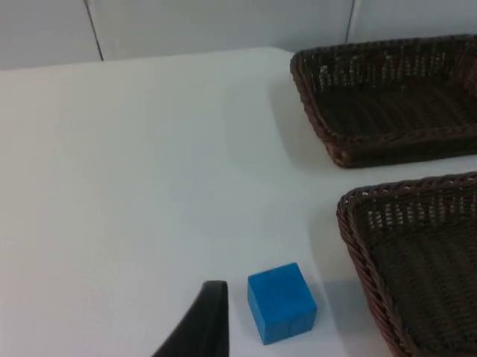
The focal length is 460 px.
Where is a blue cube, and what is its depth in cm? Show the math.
Position in the image: (282, 302)
Opposite edges: (270, 269), (293, 336)
Size in pixels = sqrt((293 - 270)^2 + (336 - 269)^2) = 71 px
Actual size: about 6.5 cm
Depth = focal length * actual size / size in pixels = 460 * 6.5 / 71 = 42.1 cm
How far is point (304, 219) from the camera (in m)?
0.519
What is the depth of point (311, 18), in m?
0.721
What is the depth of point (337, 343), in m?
0.427
